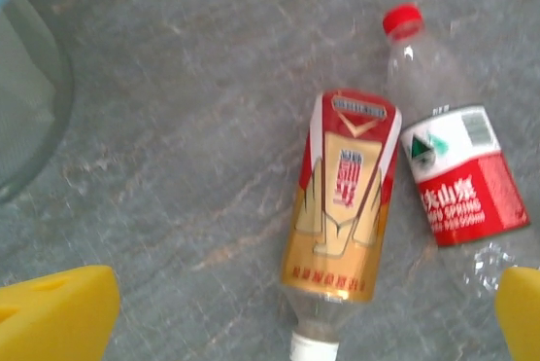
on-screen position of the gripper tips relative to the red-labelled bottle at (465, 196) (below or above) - Below.
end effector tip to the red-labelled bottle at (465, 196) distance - 197 mm.
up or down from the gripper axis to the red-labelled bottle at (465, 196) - Down.
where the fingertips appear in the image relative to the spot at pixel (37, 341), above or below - Above.
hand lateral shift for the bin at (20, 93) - 204 mm to the left.
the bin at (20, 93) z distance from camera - 270 mm.
